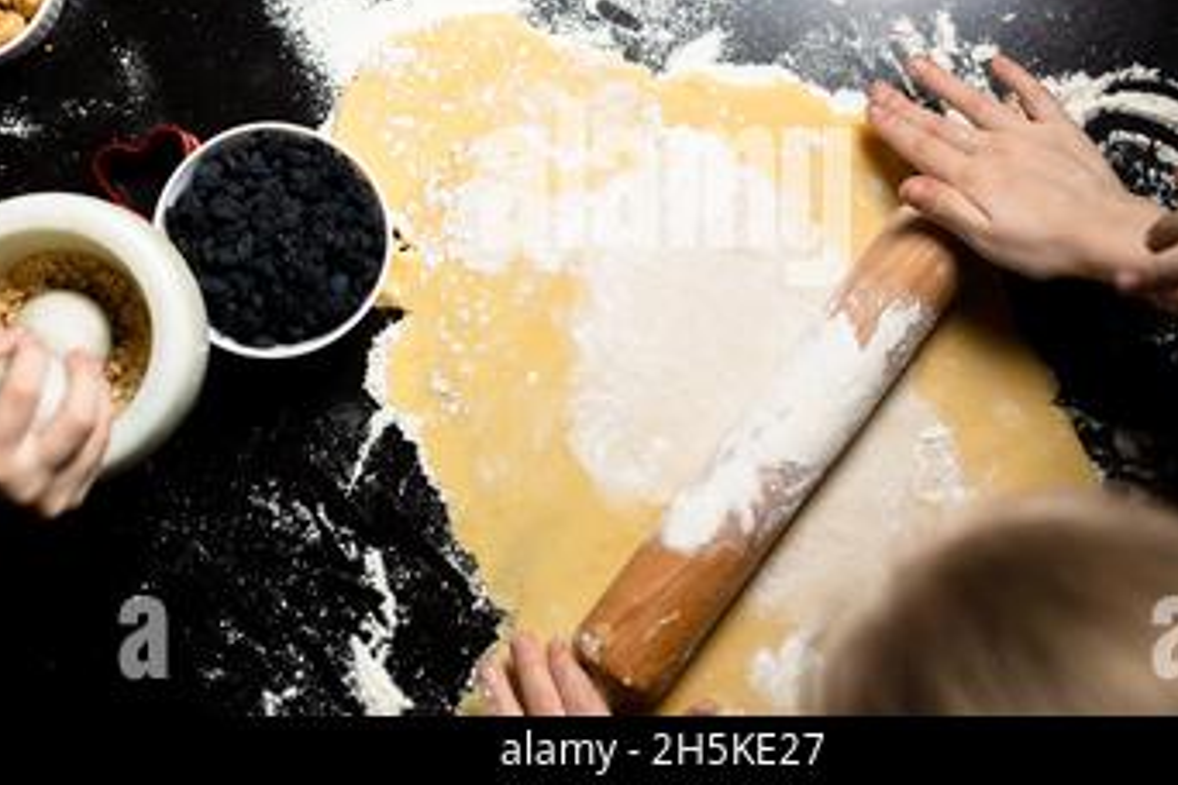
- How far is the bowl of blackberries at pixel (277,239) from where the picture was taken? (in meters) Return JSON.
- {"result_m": 1.024}
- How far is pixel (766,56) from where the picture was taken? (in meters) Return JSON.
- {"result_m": 1.097}
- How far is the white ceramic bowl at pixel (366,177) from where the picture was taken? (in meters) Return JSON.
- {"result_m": 1.035}
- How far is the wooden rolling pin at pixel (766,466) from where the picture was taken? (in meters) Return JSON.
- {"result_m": 1.023}
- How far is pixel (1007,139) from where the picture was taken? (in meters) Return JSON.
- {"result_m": 1.055}
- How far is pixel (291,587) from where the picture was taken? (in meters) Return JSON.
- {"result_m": 1.053}
